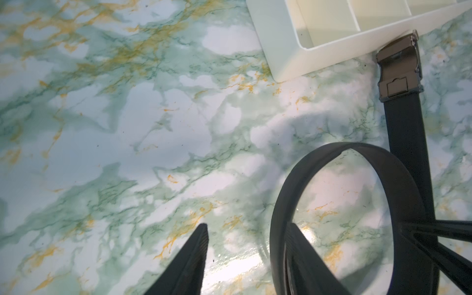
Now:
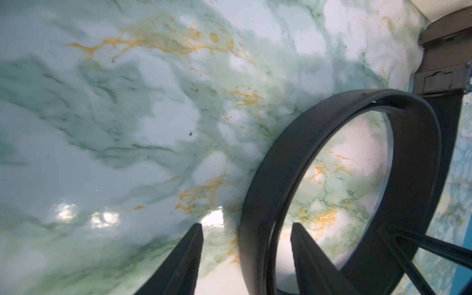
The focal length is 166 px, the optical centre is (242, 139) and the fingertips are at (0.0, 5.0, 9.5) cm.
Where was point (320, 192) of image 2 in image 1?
[315, 240]
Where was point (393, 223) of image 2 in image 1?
[406, 222]
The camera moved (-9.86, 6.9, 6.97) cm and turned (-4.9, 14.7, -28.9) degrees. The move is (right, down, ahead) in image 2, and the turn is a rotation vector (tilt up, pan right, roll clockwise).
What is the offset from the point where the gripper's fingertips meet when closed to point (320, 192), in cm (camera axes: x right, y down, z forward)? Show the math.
In image 1: (315, 240)
Lens distortion: small
Corrected for the turn = (315, 240) rotated by (4.9, -14.7, 28.9) degrees = (220, 229)
Parallax in x = 220 - 320 = -100 px
Pixels from centre = 220 - 242 = -22 px
Depth = (focal length * move right - pixels from centre * move ahead) / parallax = (166 * (-9.86) - (-22) * 6.97) / (-100) = (-1636.76 - (-153.34)) / (-100) = -1483.42 / (-100) = 14.8 cm
Right of the camera ~ 7.0 cm
Down from the camera ~ 4.4 cm
Offset = (right, down, depth) - fingertips = (7.0, 4.4, 14.8) - (0.0, 5.0, 9.5) = (7.0, -0.6, 5.3) cm
Between the fingers? no
